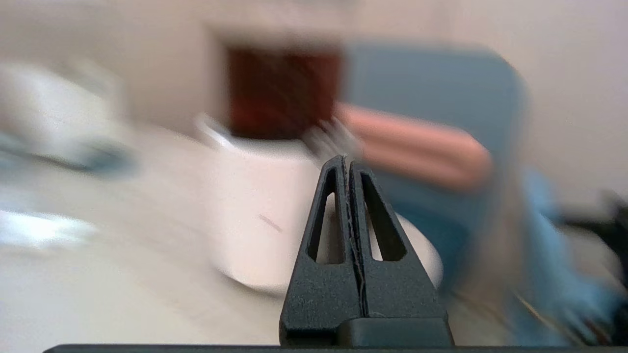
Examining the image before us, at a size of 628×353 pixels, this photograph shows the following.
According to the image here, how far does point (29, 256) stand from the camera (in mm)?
554

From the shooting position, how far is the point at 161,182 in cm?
83.4

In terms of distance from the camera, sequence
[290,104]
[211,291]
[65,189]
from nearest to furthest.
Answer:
[290,104] < [211,291] < [65,189]

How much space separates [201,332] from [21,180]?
706 mm

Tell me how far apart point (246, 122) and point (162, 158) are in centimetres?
67.5

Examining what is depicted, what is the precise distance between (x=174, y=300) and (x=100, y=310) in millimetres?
100

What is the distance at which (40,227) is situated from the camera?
1.902 feet

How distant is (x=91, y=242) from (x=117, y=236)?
0.140 ft

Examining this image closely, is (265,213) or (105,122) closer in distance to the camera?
(265,213)

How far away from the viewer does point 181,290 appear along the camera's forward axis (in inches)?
19.89

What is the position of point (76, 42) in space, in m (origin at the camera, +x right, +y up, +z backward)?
(-0.803, 0.457, -1.073)

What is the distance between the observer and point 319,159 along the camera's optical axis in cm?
42.5

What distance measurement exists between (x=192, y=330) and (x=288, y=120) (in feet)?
1.03

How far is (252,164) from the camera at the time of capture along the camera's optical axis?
41.4cm

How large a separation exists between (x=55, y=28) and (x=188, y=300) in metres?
1.07

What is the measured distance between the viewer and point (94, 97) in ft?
2.83

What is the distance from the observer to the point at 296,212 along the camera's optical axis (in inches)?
17.51

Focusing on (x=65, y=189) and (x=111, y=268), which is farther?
(x=65, y=189)

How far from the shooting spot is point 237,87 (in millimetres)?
398

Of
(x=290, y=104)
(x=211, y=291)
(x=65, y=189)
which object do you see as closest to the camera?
(x=290, y=104)

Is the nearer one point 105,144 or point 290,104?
point 290,104

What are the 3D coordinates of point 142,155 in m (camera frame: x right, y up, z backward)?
(-0.532, 0.072, -0.981)

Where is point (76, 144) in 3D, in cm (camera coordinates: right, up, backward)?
(-66.8, 9.5, -89.2)
